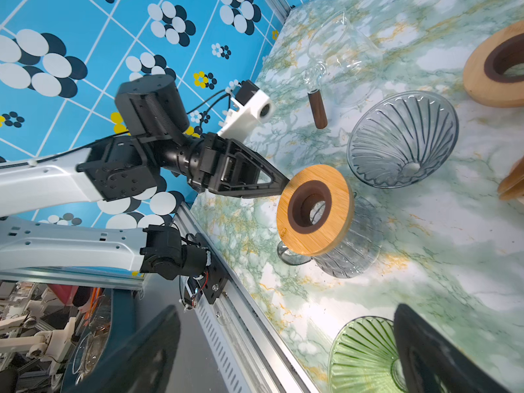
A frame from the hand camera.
Making a collage where they overlap and the real depth order is kept, which of the green dripper or the dark wooden handle goes in front? The green dripper.
Suppose a check flags an error unless the green dripper sits left of the gripper from the camera's view. Would the check pass? No.
